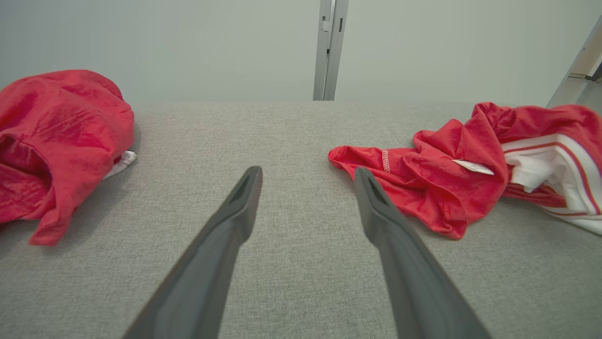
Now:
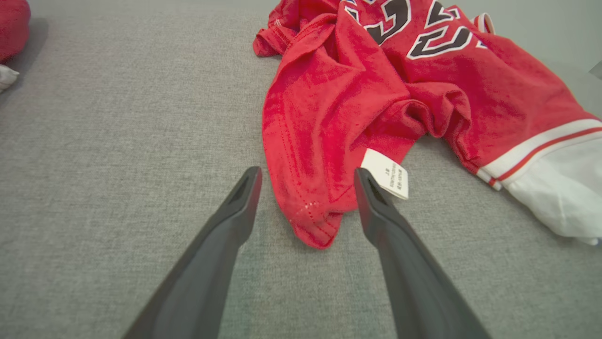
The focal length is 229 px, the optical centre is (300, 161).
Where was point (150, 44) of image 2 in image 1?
[212, 131]
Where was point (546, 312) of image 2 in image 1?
[494, 262]
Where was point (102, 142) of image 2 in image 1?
[202, 190]
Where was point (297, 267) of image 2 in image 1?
[329, 244]
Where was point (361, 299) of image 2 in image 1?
[370, 258]
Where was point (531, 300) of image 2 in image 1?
[481, 255]
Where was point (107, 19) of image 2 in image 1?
[177, 117]
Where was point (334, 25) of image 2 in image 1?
hidden
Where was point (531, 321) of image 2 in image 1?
[483, 267]
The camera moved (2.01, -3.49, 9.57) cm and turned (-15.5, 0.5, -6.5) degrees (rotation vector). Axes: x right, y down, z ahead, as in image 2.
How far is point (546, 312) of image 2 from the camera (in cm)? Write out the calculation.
In image 1: (494, 262)
Lens distortion: too large to triangulate
Depth by eye: about 12.1 cm
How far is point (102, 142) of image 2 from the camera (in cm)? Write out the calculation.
In image 1: (202, 190)
Lens distortion: too large to triangulate
Depth by eye: about 13.8 cm
